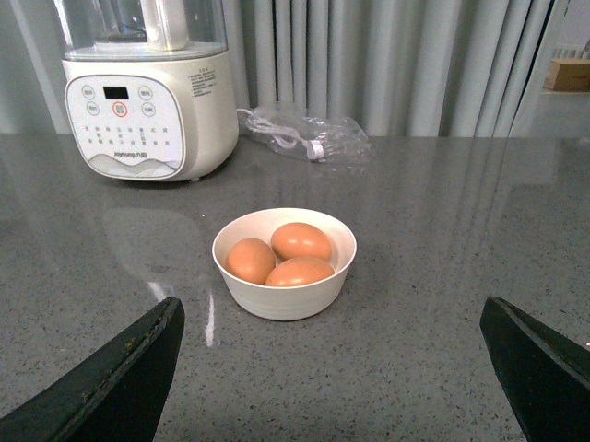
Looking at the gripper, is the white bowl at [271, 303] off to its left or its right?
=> left
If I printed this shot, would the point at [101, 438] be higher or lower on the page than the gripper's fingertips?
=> lower
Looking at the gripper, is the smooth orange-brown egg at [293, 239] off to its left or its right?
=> left
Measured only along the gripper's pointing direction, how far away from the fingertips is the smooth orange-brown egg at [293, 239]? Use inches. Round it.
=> approximately 8 inches
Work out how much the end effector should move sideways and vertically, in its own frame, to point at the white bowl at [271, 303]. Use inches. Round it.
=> left 1 inch and down 5 inches
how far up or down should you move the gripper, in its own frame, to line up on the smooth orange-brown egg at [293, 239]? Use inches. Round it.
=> down 4 inches
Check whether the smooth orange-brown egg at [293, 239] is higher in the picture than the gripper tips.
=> yes
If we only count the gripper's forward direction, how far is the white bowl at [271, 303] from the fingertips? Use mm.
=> approximately 131 millimeters
